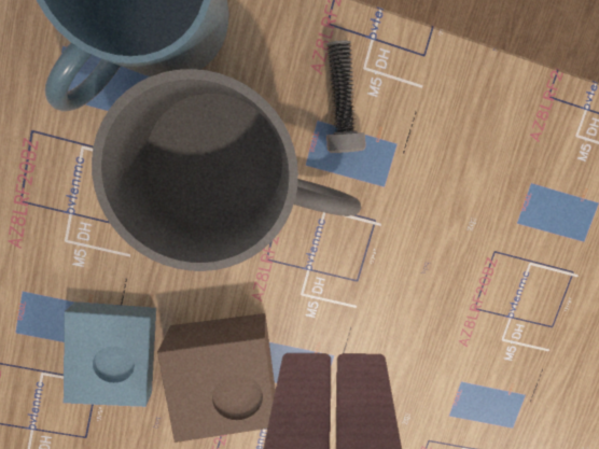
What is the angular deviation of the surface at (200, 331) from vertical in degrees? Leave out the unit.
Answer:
0
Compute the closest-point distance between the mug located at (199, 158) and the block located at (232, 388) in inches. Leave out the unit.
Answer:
2.3
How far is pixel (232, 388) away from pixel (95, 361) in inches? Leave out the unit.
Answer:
3.7
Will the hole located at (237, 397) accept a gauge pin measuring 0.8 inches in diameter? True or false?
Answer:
true
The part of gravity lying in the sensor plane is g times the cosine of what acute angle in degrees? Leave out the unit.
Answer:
79
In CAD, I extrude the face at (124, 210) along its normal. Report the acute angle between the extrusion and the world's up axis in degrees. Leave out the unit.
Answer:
90
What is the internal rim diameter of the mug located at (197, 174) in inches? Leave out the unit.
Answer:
3.5
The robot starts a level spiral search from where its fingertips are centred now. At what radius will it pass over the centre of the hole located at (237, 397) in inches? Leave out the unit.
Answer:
5.0
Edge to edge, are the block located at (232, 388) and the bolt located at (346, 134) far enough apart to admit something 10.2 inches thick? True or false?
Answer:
false
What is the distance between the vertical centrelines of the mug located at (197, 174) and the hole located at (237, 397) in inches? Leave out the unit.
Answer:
5.8
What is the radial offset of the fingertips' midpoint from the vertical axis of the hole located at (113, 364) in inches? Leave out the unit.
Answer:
6.2
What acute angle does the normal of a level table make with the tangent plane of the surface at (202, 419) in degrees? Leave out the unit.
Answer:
90
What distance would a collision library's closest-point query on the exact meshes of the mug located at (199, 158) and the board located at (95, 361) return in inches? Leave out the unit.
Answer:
2.4
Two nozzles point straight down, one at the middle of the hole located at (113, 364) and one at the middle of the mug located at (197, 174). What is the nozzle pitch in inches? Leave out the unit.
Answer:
5.8
